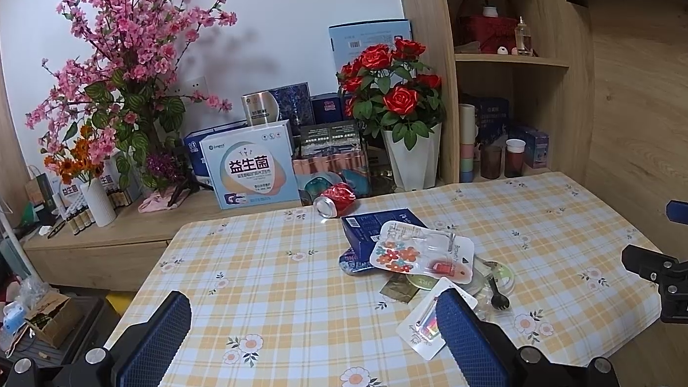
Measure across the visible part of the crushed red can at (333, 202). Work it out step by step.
Physical size: about 10.4 cm
Opposite edges: (319, 214), (351, 189)
Size in the image = sqrt((351 - 319)^2 + (214 - 189)^2) = 41 px
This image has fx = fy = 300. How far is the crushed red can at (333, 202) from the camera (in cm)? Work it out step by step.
Depth = focal length * physical size / size in the image = 300 * 10.4 / 41 = 76.1 cm
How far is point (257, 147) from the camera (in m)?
0.85
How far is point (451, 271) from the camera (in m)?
0.41
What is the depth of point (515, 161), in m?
0.76
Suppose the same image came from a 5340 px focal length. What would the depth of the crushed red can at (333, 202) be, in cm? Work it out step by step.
Depth = focal length * physical size / size in the image = 5340 * 10.4 / 41 = 1354.5 cm
